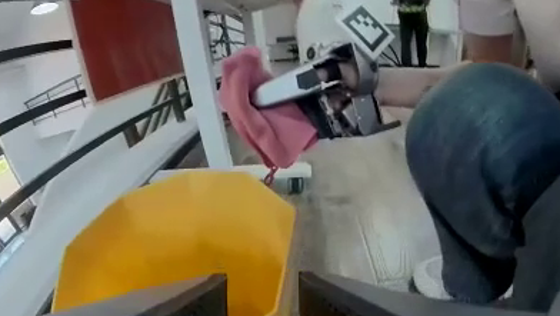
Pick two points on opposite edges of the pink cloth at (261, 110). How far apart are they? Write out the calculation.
True span ≈ 12.8 cm
Edges: (226, 60), (296, 159)
Span in pixels = √((296 − 226)² + (159 − 60)²) = 121 px
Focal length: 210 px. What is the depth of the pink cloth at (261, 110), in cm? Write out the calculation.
Depth = focal length × true span / span in pixels = 210 × 12.8 / 121 = 22.2 cm
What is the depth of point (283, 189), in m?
0.704
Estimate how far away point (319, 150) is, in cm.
92.7
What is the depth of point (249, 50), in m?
0.206
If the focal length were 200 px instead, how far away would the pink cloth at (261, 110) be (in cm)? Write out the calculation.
Depth = focal length × true span / span in pixels = 200 × 12.8 / 121 = 21.2 cm
